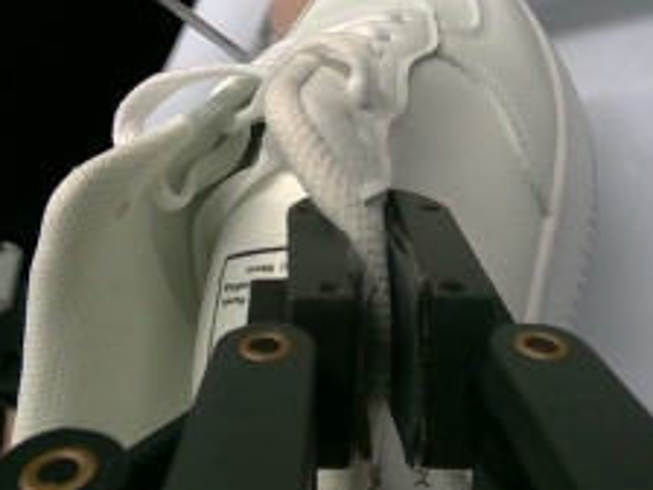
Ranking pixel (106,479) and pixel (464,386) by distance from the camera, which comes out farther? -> Pixel (464,386)
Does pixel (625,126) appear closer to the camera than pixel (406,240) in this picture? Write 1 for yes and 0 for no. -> 0
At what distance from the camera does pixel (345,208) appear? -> Approximately 0.101 metres
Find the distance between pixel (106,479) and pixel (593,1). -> Approximately 0.298 metres
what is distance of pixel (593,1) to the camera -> Approximately 0.284 metres
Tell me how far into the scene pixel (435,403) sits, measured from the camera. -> Approximately 0.082 metres
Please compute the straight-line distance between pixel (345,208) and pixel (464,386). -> Approximately 0.034 metres
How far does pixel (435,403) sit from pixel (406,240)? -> Approximately 0.024 metres
